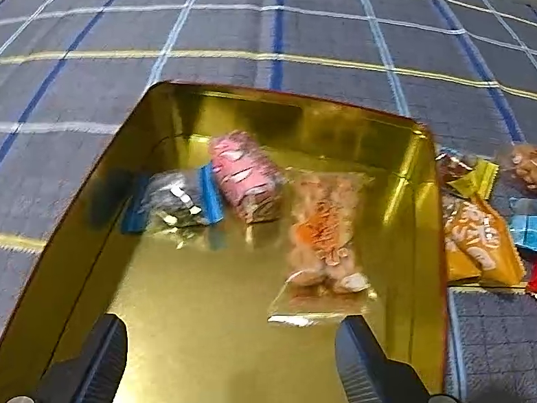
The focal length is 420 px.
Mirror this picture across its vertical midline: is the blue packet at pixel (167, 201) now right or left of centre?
right
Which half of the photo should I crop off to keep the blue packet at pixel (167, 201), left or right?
right
